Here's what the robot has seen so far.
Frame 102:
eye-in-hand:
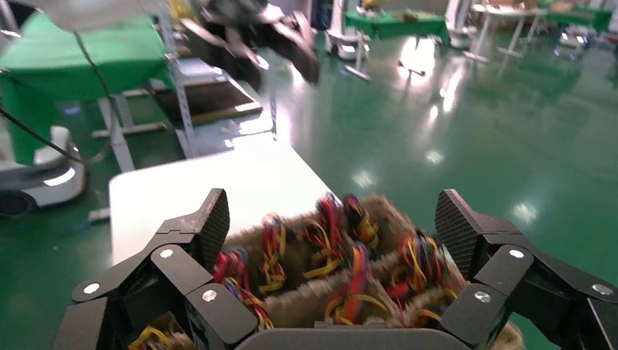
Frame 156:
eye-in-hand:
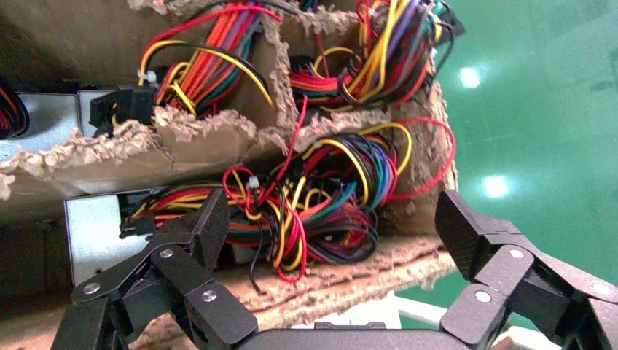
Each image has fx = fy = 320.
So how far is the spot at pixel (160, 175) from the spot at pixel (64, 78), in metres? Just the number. 0.11
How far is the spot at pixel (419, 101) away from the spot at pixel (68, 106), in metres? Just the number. 0.24
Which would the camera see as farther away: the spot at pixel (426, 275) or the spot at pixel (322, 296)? spot at pixel (426, 275)
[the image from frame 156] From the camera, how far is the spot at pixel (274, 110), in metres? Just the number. 0.17
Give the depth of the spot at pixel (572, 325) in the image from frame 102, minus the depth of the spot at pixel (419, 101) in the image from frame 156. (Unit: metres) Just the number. -0.10
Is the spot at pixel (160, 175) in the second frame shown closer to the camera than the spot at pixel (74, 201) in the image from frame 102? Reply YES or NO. YES.
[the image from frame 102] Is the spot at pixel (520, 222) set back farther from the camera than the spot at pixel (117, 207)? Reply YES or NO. YES.
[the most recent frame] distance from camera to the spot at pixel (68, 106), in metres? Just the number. 0.22
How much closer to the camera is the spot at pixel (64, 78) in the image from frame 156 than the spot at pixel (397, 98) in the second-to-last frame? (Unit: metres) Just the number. 2.72
